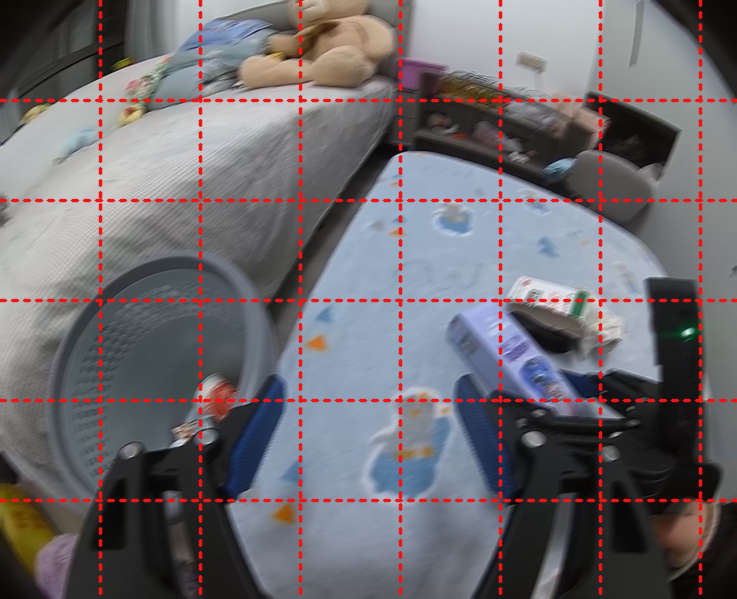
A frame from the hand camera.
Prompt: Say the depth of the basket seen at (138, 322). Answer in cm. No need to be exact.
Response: Around 26 cm

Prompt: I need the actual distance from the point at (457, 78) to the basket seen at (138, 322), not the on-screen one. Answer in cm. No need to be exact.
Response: Around 142 cm

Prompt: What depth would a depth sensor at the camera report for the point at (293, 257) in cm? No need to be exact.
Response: Around 75 cm

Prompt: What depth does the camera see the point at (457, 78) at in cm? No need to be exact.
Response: Around 90 cm

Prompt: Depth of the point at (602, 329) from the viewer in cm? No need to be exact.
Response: Around 22 cm

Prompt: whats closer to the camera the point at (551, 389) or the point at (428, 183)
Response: The point at (551, 389)

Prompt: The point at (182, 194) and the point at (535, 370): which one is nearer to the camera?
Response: The point at (535, 370)

